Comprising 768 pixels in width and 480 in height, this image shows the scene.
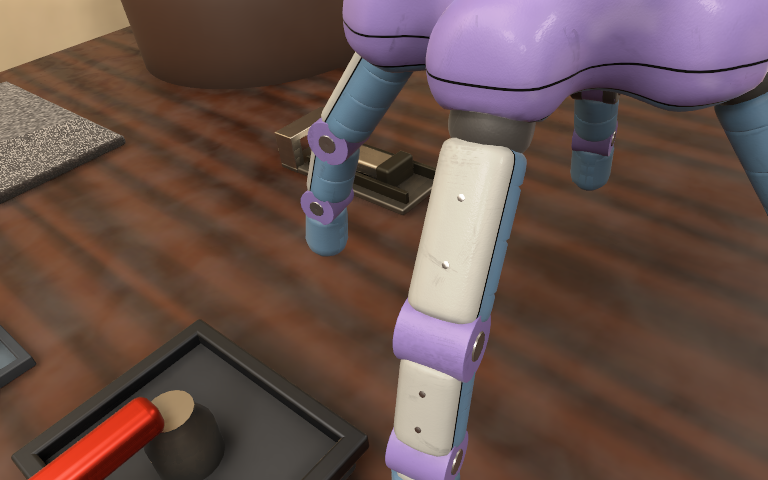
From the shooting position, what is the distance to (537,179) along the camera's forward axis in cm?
46.9

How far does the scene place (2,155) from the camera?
562mm

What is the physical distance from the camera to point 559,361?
1.072ft

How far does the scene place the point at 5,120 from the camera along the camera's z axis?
62.5cm

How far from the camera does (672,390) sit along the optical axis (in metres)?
0.306

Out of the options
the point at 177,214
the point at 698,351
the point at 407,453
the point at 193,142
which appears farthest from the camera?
the point at 193,142

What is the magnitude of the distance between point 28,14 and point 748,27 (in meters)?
0.949

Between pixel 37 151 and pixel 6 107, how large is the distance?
0.140m

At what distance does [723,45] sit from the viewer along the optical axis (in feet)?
0.456

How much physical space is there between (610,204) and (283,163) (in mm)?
267

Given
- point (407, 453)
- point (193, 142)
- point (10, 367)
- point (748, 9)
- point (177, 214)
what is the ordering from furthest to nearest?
point (193, 142), point (177, 214), point (10, 367), point (407, 453), point (748, 9)

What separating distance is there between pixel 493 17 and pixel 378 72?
0.307 ft

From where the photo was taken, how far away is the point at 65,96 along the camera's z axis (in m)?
0.689

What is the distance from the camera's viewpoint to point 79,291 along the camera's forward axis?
410mm

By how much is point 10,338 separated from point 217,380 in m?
0.153

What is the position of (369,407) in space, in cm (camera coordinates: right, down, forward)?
(-0.8, 8.8, 31.4)

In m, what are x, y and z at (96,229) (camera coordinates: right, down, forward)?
(-0.226, -0.008, 0.468)

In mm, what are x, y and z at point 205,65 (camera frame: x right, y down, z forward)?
(-195, -190, 650)

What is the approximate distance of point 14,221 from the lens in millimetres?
488

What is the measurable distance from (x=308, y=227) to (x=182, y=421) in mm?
110

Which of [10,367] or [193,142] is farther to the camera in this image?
[193,142]

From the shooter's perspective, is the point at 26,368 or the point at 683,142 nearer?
the point at 26,368

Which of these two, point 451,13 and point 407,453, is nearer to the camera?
point 451,13
